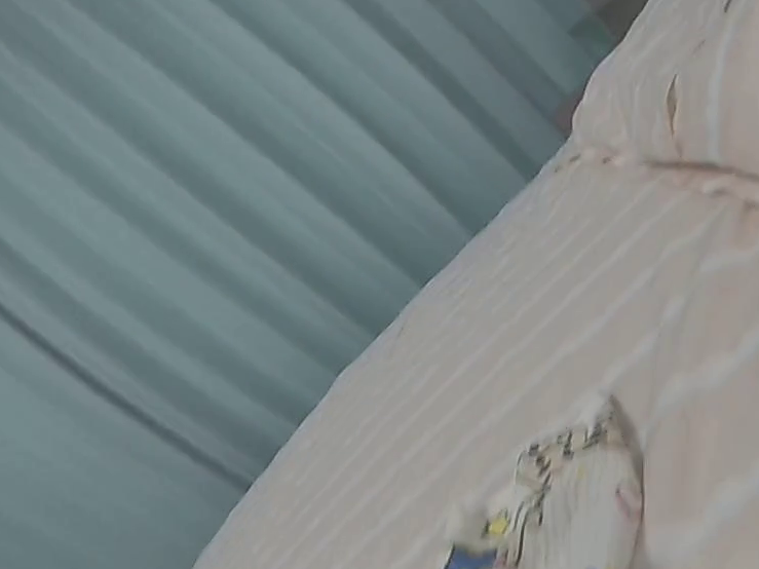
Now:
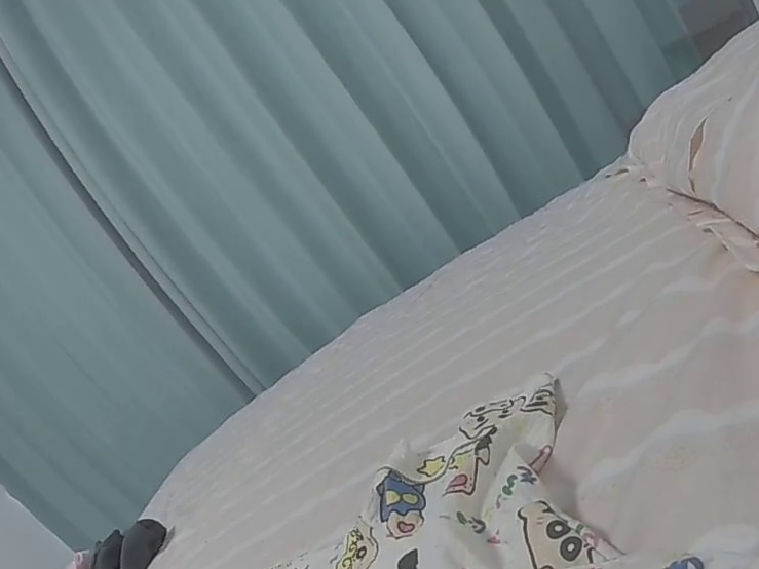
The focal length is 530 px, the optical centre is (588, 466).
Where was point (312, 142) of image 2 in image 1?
[241, 212]
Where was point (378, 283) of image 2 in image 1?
[346, 338]
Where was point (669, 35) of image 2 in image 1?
[572, 16]
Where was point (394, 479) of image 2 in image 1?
[462, 554]
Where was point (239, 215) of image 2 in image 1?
[185, 306]
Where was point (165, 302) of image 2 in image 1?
[133, 414]
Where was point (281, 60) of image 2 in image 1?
[188, 137]
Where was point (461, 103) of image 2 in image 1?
[383, 134]
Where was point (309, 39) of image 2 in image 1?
[211, 109]
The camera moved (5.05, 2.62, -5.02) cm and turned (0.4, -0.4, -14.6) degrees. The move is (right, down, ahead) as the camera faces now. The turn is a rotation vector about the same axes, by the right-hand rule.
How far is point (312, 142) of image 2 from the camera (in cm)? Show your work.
In image 1: (241, 212)
Lens distortion: too large to triangulate
Estimated depth ≈ 118.2 cm
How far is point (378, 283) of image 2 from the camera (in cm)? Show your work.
In image 1: (346, 338)
Lens distortion: too large to triangulate
Estimated depth ≈ 143.5 cm
